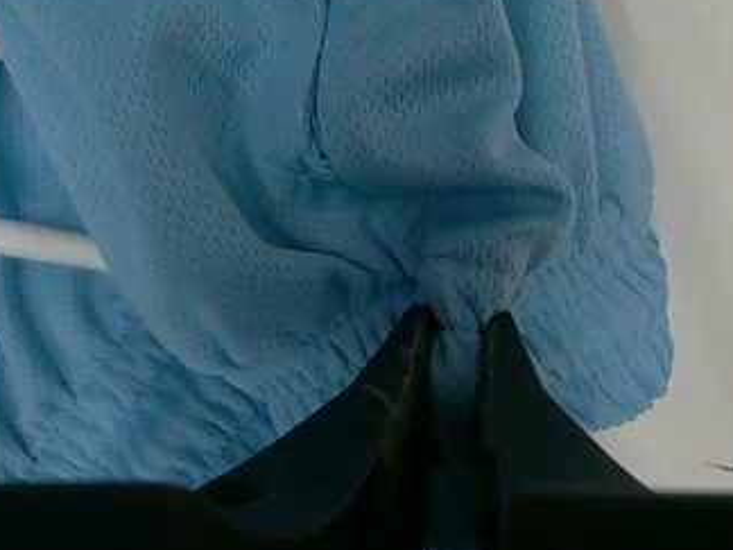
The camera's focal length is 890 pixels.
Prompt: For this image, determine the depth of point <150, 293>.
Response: It's about 6.5 inches away.

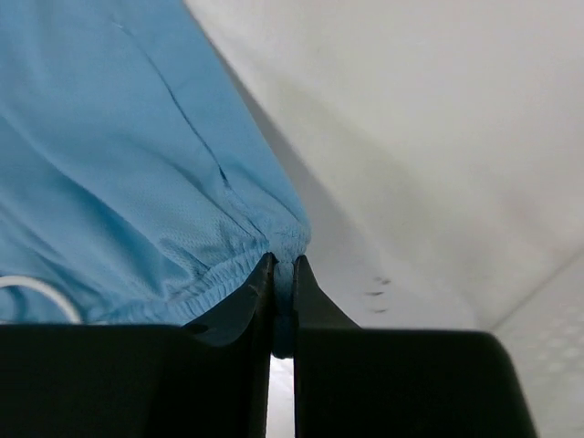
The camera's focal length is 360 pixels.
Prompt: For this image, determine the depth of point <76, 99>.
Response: It's about 8.1 inches away.

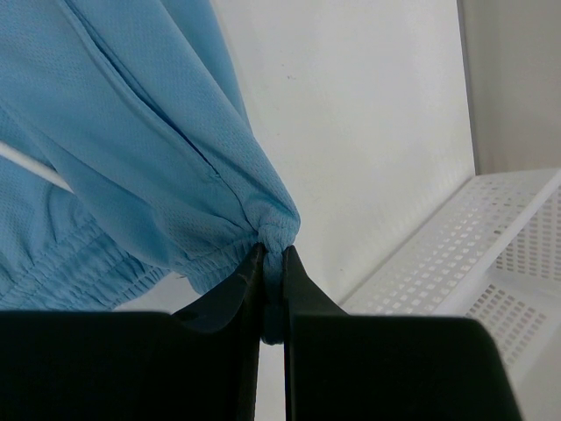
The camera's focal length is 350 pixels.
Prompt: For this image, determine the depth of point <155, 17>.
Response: It's about 6.0 inches away.

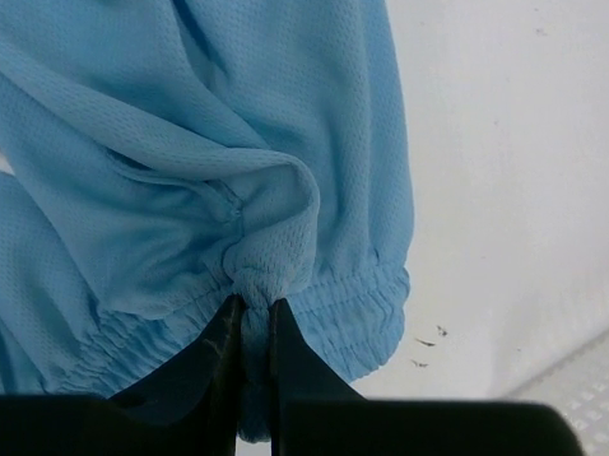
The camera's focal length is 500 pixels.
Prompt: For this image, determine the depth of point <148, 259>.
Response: It's about 6.6 inches away.

